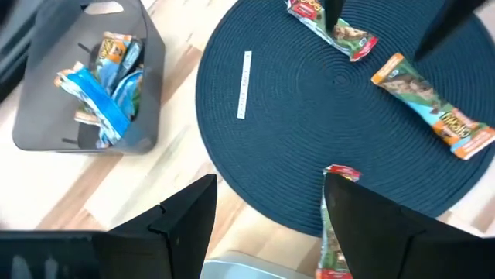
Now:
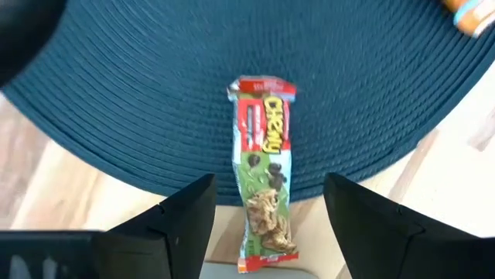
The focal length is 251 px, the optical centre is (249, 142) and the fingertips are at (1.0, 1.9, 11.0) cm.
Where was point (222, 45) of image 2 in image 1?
[320, 146]
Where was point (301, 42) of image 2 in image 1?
[363, 150]
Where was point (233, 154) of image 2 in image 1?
[323, 202]
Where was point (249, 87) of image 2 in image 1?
[335, 169]
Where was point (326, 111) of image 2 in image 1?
[376, 189]
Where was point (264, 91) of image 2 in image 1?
[342, 172]
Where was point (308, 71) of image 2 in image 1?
[366, 166]
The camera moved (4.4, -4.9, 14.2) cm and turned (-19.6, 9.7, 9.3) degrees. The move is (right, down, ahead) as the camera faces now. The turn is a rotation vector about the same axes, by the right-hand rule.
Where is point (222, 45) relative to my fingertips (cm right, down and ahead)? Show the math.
Same point in image 1: (320, 146)
Lens distortion: small
Corrected for the turn = (320, 146) rotated by (19.6, -9.7, -9.3) degrees = (271, 50)
Shift in x = 271 - 222 = 49 px
Pixels from centre = 271 - 249 = 22 px
Depth = (focal length * move right - pixels from centre * move ahead) / shift = (251 * 4.4 - 22 * 14.2) / 49 = (1104.4 - 312.4) / 49 = 792 / 49 = 16.2 cm
Right of the camera = (x - centre x) * depth / focal length = (222 - 249) * 16.2 / 251 = -1.7 cm
Down from the camera = (y - centre y) * depth / focal length = (45 - 142) * 16.2 / 251 = -6.3 cm
From the fingertips = (right, down, depth) - fingertips = (-1.7, -6.3, 16.2) - (1.0, 1.9, 11.0) = (-2.7, -8.2, 5.2) cm
Between the fingers? no
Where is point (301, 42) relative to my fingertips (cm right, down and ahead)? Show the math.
Same point in image 1: (363, 150)
Lens distortion: small
Corrected for the turn = (363, 150) rotated by (19.6, -9.7, -9.3) degrees = (313, 48)
Shift in x = 313 - 301 = 12 px
Pixels from centre = 313 - 249 = 64 px
Depth = (focal length * move right - pixels from centre * move ahead) / shift = (251 * 4.4 - 64 * 14.2) / 12 = (1104.4 - 908.8) / 12 = 195.6 / 12 = 16.3 cm
Right of the camera = (x - centre x) * depth / focal length = (301 - 249) * 16.3 / 251 = 3.4 cm
Down from the camera = (y - centre y) * depth / focal length = (42 - 142) * 16.3 / 251 = -6.5 cm
From the fingertips = (right, down, depth) - fingertips = (3.4, -6.5, 16.3) - (1.0, 1.9, 11.0) = (2.4, -8.4, 5.3) cm
Between the fingers? no
